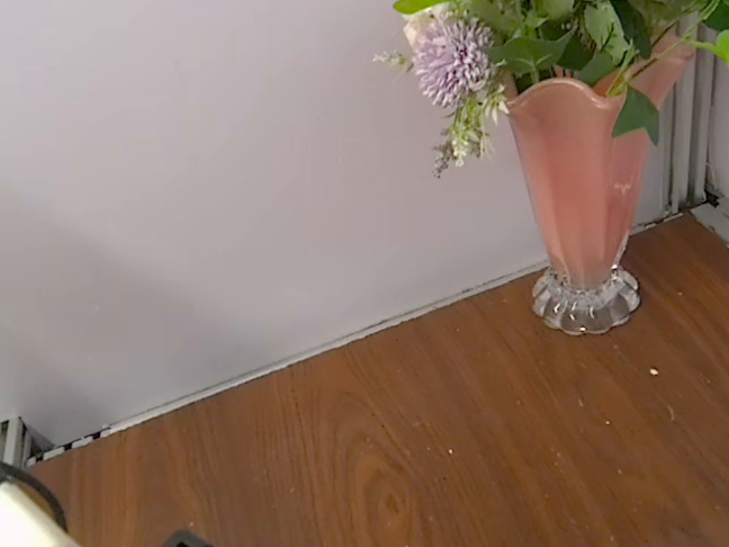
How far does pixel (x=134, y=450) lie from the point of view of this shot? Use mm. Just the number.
678

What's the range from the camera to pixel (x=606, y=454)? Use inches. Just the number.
22.9

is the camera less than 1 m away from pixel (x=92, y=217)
yes

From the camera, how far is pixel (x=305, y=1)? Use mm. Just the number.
590

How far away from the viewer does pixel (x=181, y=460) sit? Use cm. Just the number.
65.7

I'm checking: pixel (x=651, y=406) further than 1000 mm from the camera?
no

